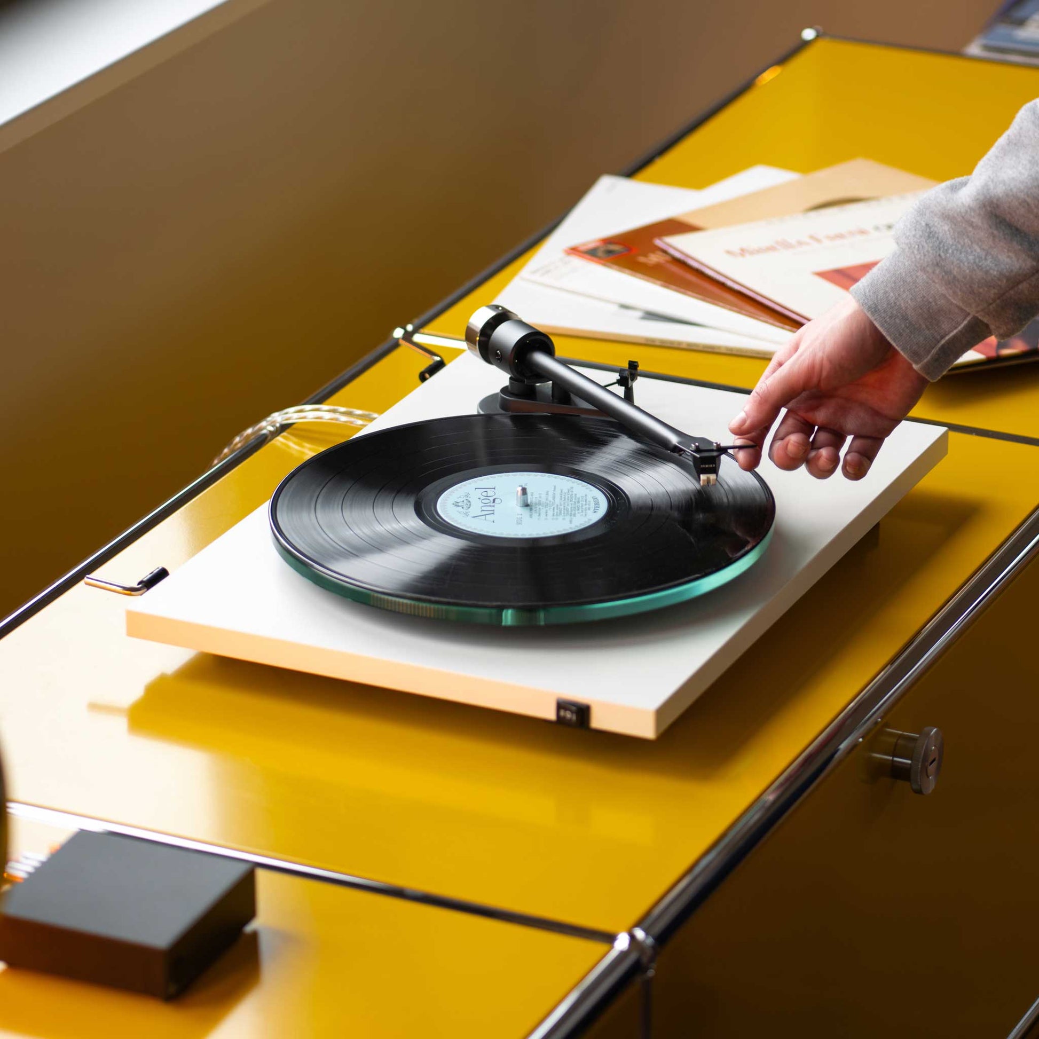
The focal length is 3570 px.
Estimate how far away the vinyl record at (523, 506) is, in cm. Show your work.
Endpoints: (269, 519), (774, 519)
Physical span ≈ 30.1 cm
Span in the image = 774 - 269 = 505 px
Depth = focal length · physical span / span in the image = 3570 · 30.1 / 505 = 212.8 cm
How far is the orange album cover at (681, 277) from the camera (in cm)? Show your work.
Endpoints: (576, 246), (800, 326)
Physical span ≈ 17.5 cm
Span in the image = √((800 - 576)² + (326 - 246)²) = 238 px
Depth = focal length · physical span / span in the image = 3570 · 17.5 / 238 = 262.5 cm
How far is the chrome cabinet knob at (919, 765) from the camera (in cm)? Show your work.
Endpoints: (927, 726), (927, 795)
Physical span ≈ 4.1 cm
Span in the image = 795 - 726 = 69 px
Depth = focal length · physical span / span in the image = 3570 · 4.1 / 69 = 212.1 cm
